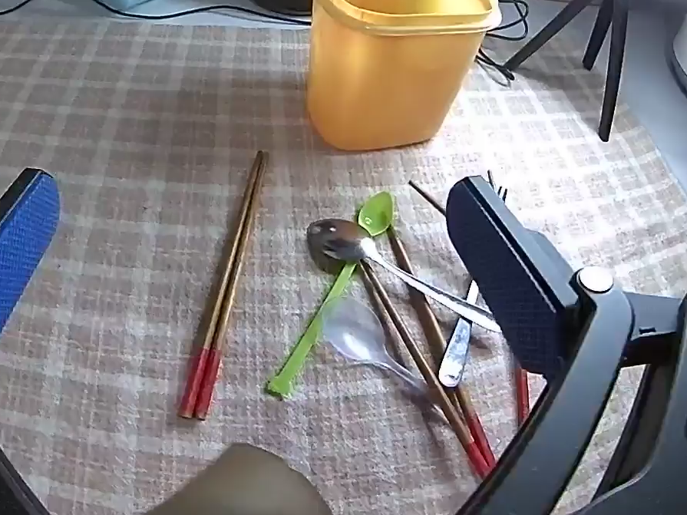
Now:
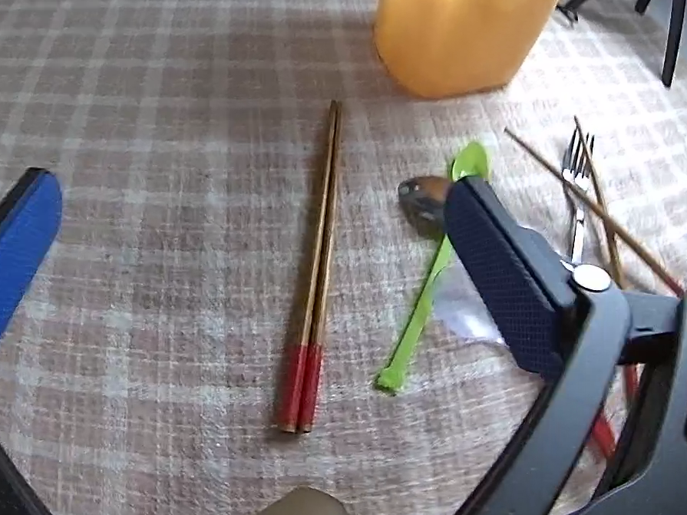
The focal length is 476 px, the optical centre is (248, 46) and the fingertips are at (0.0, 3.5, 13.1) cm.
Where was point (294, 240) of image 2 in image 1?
[210, 265]
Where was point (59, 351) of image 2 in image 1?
[13, 336]
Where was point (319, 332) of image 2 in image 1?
[220, 340]
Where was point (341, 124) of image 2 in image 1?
[263, 172]
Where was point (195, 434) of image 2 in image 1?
[111, 411]
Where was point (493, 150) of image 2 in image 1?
[404, 199]
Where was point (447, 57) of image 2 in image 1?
[357, 119]
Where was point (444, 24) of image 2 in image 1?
[352, 90]
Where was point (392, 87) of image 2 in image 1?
[316, 142]
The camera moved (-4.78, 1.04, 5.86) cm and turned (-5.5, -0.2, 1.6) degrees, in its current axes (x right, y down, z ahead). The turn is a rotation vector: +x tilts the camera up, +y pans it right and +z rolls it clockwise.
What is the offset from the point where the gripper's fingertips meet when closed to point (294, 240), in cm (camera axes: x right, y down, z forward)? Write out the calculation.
Match in image 1: (210, 265)
Lens distortion: too large to triangulate
Estimated depth ≈ 25.4 cm
Right of the camera ≈ 2.7 cm
Down from the camera ≈ 11.1 cm
Offset = (right, down, depth) - fingertips = (2.7, 11.1, 25.4) - (0.0, 3.5, 13.1) = (2.7, 7.6, 12.3) cm
Between the fingers? no
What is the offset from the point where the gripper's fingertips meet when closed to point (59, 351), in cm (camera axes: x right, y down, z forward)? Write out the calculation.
Match in image 1: (13, 336)
Lens distortion: too large to triangulate
Estimated depth ≈ 19.4 cm
Right of the camera ≈ -9.7 cm
Down from the camera ≈ 15.7 cm
Offset = (right, down, depth) - fingertips = (-9.7, 15.7, 19.4) - (0.0, 3.5, 13.1) = (-9.7, 12.2, 6.3) cm
Between the fingers? no
